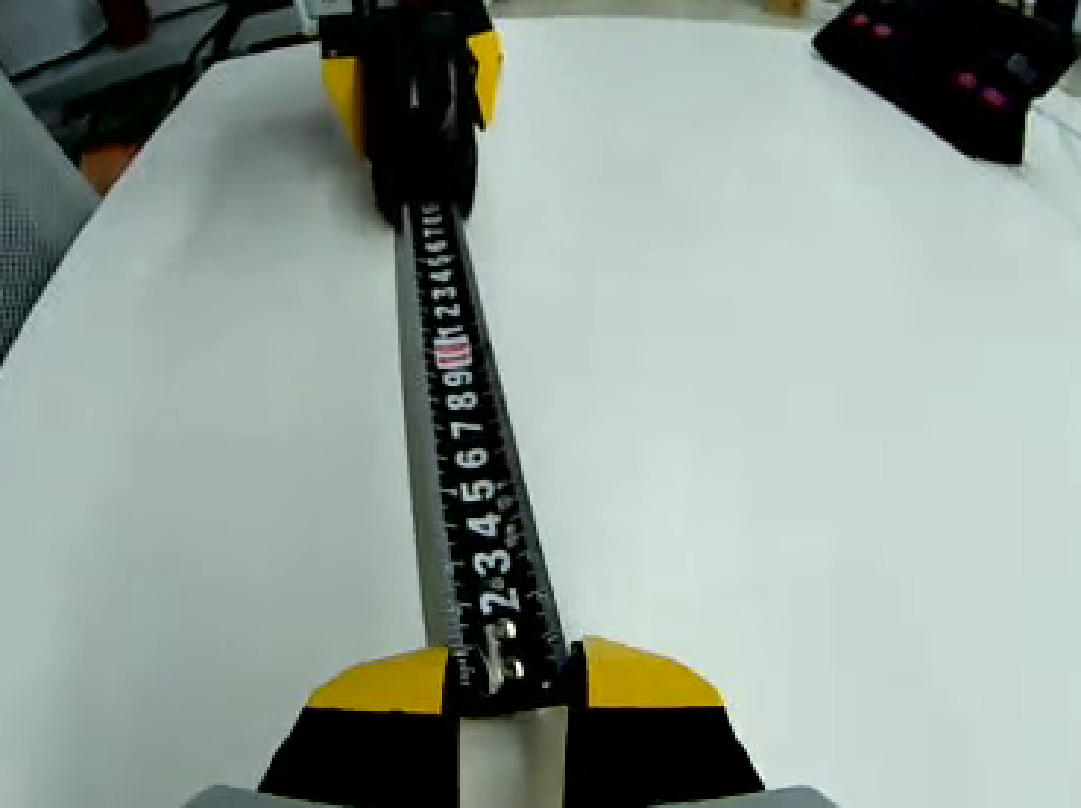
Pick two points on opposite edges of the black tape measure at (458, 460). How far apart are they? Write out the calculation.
Real size ~ 2.8 cm
Endpoints: (413, 472), (512, 447)
Size in the image = sqrt((512 - 413)**2 + (472 - 447)**2) = 102 px
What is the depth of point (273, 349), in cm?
20.6
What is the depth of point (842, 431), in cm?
16.9
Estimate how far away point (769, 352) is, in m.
0.195
